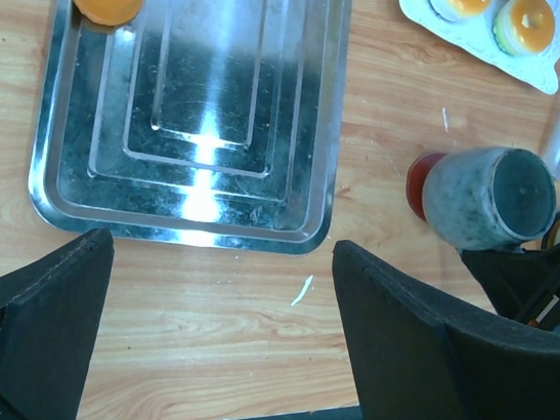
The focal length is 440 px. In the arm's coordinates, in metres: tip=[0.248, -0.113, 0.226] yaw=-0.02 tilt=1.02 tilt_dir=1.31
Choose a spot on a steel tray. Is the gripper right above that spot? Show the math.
Steel tray: at (184, 153)
Spot straight below the gripper: (126, 239)
Offset right in the picture ~ 0.046 m
Offset up in the picture ~ 0.072 m
Picture right, in the arm's axes = (cos(yaw), sin(yaw)) = (cos(-0.02), sin(-0.02)) = (1.000, -0.020)
Picture up, in the arm's axes = (-sin(yaw), cos(yaw)) = (0.020, 1.000)
Move = offset right * picture right + offset up * picture up = 0.046 * (1.000, -0.020) + 0.072 * (0.020, 1.000) = (0.047, 0.071) m
Target = tip + move = (0.248, -0.113) + (0.047, 0.071) = (0.295, -0.042) m
Distance to move = sqrt(0.047**2 + 0.071**2) = 0.085 m
Lined up (within 0.02 m)? 0.085 >= 0.02, so no
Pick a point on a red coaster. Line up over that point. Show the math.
Red coaster: at (419, 170)
Spot straight below the gripper: (126, 239)
Offset right in the picture ~ 0.293 m
Offset up in the picture ~ 0.074 m
Picture right, in the arm's axes = (cos(yaw), sin(yaw)) = (cos(-0.02), sin(-0.02)) = (1.000, -0.020)
Picture up, in the arm's axes = (-sin(yaw), cos(yaw)) = (0.020, 1.000)
Move = offset right * picture right + offset up * picture up = 0.293 * (1.000, -0.020) + 0.074 * (0.020, 1.000) = (0.294, 0.068) m
Target = tip + move = (0.248, -0.113) + (0.294, 0.068) = (0.542, -0.045) m
Distance to move = sqrt(0.294**2 + 0.068**2) = 0.302 m
Lined up already (within 0.02 m)? 0.302 >= 0.02, so no
